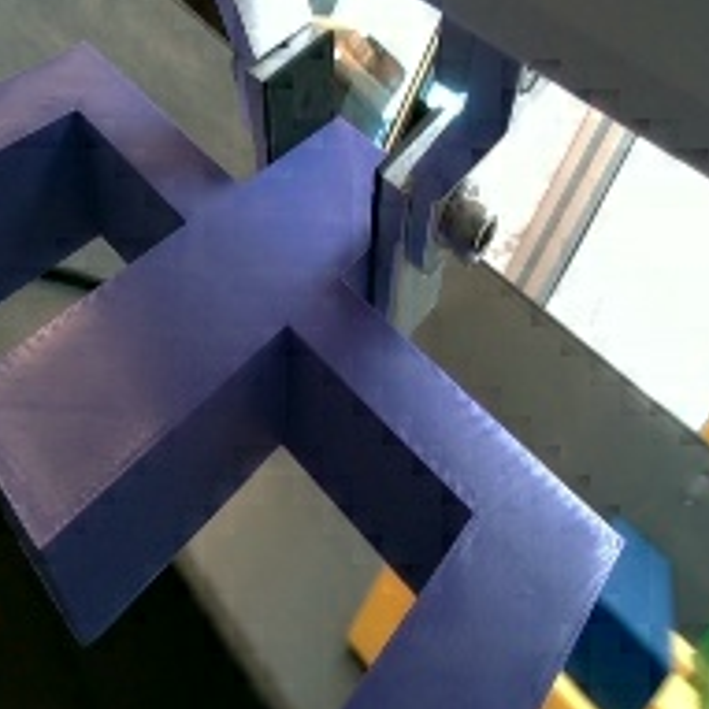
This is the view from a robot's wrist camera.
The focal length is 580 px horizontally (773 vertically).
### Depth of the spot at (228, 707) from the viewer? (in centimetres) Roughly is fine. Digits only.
13

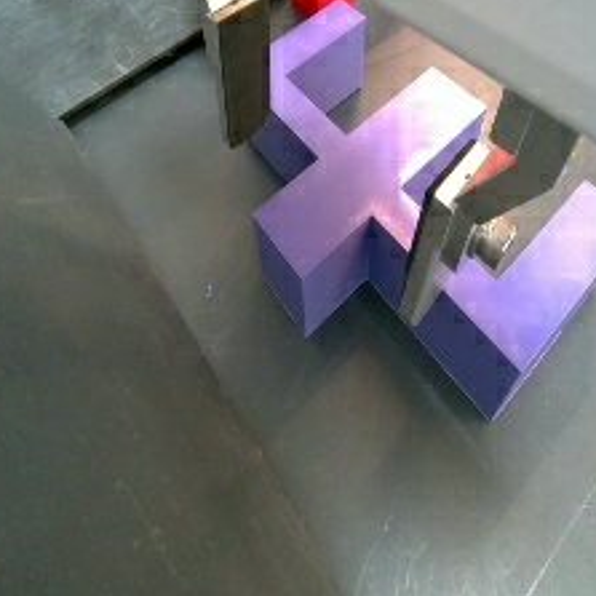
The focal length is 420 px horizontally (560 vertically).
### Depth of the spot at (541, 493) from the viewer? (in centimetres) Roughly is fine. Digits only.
14

